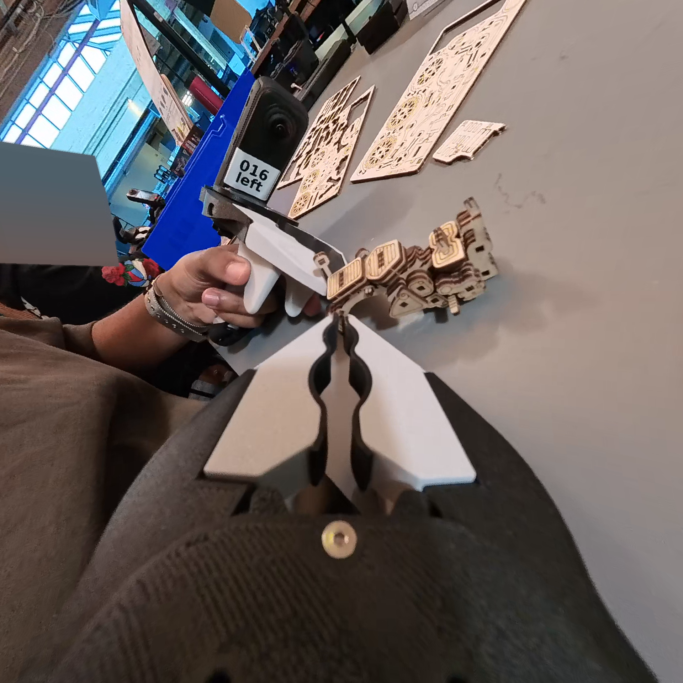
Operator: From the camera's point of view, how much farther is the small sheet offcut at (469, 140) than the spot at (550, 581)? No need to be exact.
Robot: About 127 millimeters further away.
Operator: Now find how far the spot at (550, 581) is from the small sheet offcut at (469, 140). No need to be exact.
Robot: About 212 millimeters, straight-line.
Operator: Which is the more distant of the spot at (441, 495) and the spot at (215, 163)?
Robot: Farther: the spot at (215, 163)
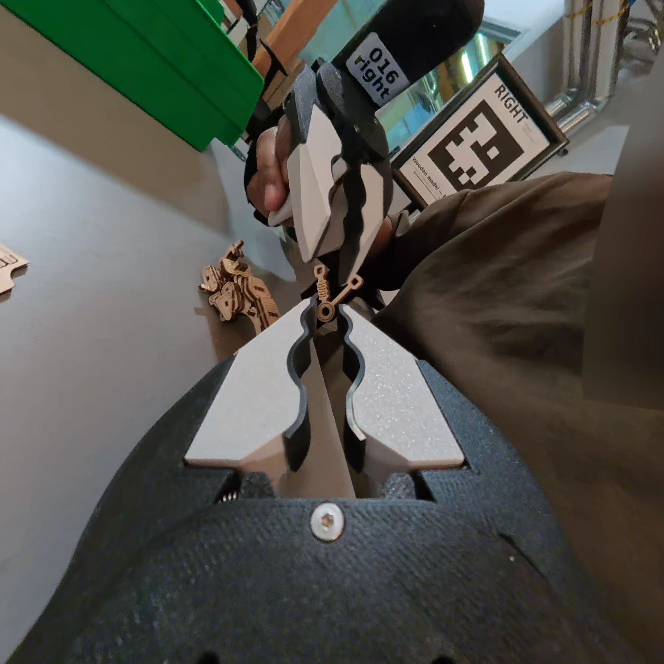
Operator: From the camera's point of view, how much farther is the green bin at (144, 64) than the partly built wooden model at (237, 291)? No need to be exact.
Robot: About 56 millimeters further away.
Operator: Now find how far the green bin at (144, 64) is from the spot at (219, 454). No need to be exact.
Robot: About 341 millimeters, straight-line.
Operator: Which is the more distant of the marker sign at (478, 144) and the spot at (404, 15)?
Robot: Farther: the marker sign at (478, 144)
